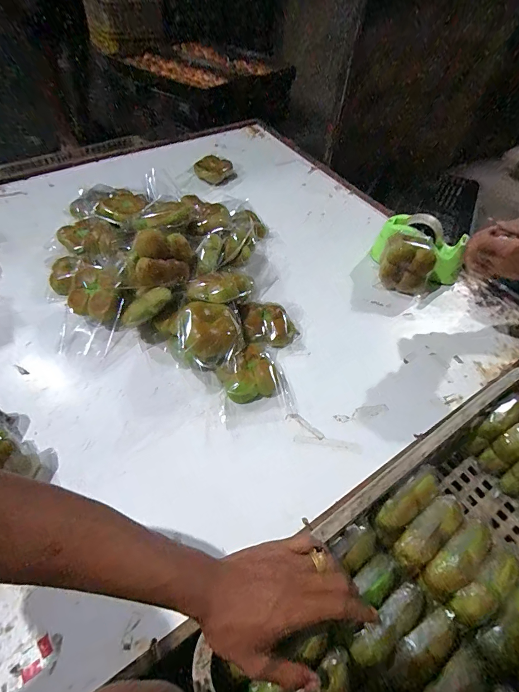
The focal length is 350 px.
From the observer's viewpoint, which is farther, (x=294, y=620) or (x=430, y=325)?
(x=430, y=325)

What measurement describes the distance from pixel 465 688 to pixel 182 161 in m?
1.212

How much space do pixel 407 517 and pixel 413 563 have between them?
4.8 cm

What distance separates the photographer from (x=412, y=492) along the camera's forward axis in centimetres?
44.4

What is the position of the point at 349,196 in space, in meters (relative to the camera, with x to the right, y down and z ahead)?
(0.267, -0.445, 1.048)

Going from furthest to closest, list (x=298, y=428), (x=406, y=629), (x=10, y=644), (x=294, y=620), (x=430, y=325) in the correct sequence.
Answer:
1. (x=430, y=325)
2. (x=298, y=428)
3. (x=10, y=644)
4. (x=406, y=629)
5. (x=294, y=620)

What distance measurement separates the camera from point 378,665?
1.128 feet

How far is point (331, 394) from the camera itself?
2.076 feet

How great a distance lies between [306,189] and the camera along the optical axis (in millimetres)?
1045

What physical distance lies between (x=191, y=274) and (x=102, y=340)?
20.7cm

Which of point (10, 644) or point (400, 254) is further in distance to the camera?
point (400, 254)

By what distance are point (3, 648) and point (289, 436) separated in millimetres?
430

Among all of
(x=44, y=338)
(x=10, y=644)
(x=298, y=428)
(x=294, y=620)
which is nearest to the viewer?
(x=294, y=620)

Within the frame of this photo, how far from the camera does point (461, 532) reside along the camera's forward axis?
1.373ft

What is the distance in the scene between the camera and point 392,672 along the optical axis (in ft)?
1.119

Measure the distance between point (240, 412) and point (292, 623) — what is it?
12.51 inches

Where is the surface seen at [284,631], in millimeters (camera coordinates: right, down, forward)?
(21, 245, 303)

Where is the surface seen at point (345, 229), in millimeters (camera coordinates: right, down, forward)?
(237, -323, 977)

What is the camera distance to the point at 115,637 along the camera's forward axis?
1.358 feet

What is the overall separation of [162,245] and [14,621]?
1.896 feet

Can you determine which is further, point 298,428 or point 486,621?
point 298,428

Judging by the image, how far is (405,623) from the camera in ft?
1.206

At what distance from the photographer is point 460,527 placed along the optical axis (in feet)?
1.382
